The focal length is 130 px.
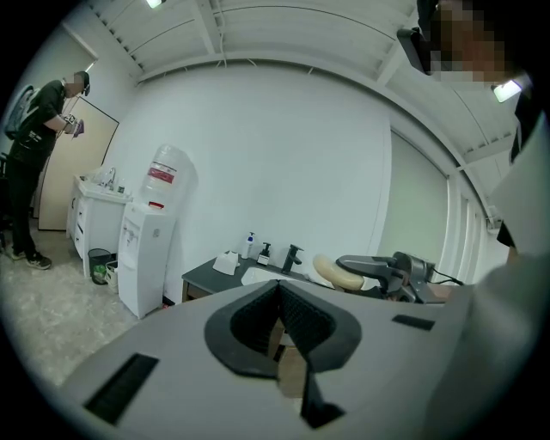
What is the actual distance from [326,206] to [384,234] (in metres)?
0.56

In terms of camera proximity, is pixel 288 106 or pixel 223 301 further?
pixel 288 106

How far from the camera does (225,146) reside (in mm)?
913

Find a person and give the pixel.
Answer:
[30,163]

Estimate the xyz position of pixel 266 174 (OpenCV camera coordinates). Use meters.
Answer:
(-0.066, -0.310, 0.892)

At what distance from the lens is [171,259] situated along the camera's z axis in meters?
0.85

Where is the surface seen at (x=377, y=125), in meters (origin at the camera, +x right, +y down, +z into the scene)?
(1.012, -0.925, 0.928)

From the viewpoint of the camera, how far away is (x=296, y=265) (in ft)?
2.77

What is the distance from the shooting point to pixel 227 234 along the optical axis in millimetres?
864

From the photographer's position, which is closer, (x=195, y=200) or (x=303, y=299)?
(x=303, y=299)

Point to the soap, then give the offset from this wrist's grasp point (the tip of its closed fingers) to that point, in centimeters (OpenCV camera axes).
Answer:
(338,273), offset (8.7, 3.2, 6.9)

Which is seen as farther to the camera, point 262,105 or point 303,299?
point 262,105

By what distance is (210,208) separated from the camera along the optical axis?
0.88 meters

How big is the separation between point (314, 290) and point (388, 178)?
130.5 cm

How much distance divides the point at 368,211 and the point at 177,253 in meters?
1.51

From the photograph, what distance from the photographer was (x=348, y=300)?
64 mm

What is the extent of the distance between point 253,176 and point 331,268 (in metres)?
0.84

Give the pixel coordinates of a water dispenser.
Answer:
[151, 237]

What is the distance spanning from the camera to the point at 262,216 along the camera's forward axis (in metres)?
0.87

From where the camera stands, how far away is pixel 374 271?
0.536ft
